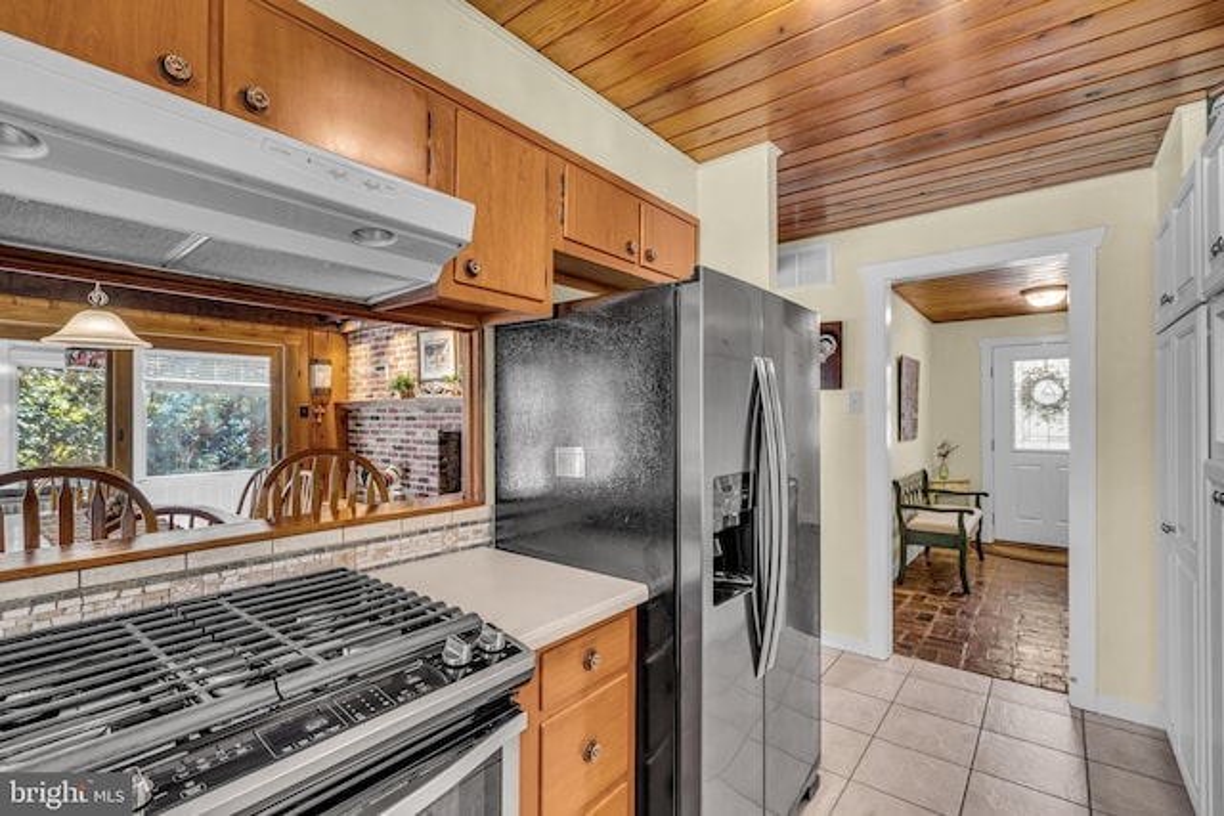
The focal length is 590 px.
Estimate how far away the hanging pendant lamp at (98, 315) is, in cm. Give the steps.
Opposite edges: (40, 342), (148, 342)
Physical size ≈ 39.5 cm
Size in pixels = 148 − 40 = 108 px
Depth = focal length × physical size / size in pixels = 590 × 39.5 / 108 = 215.8 cm
